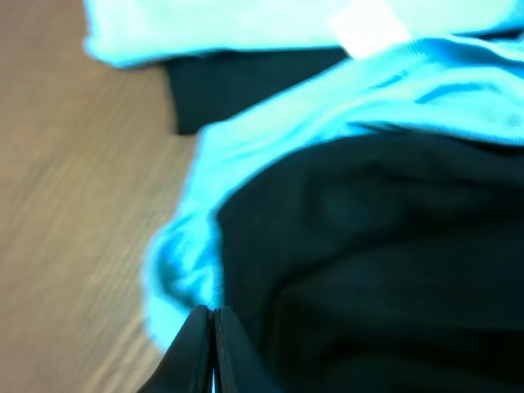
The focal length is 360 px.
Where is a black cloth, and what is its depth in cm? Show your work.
Location: (221, 82)
Edges: (172, 98), (318, 73)
Apparent size = √((318 - 172)² + (98 - 73)²) = 148 px
Actual size ≈ 8.9 cm
Distance = focal length · actual size / apparent size = 360 · 8.9 / 148 = 21.6 cm
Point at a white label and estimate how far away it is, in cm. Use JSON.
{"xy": [369, 28], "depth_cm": 19.4}
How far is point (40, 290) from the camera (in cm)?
22.4
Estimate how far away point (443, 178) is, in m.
0.157
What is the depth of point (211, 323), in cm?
8.1
